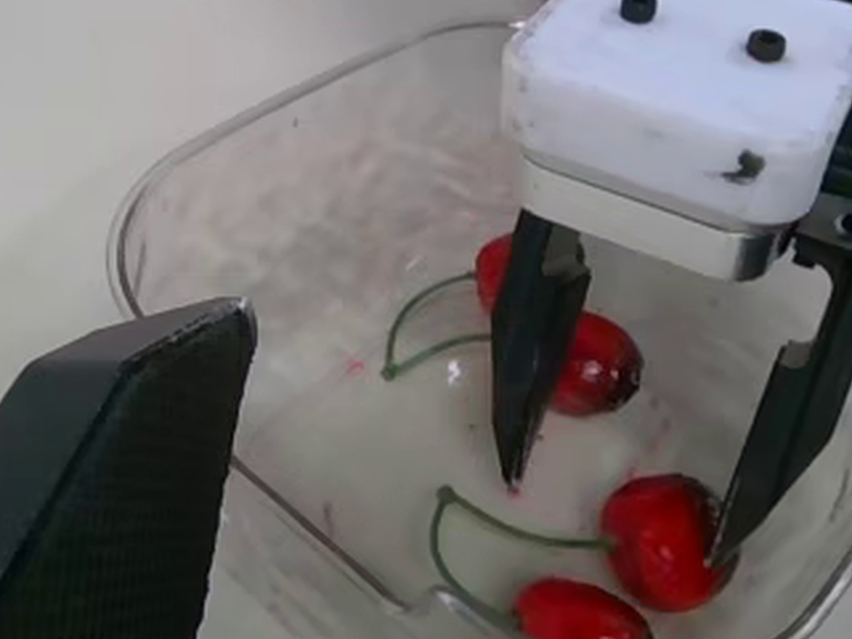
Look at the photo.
Input: Which edge of the photo, right or left, is the cherry @ [656, 518] farther from?
Output: left
Input: Say someone nudges the cherry @ [656, 518] straight toward the middle of the picture. Would it slide right or left?
Output: left
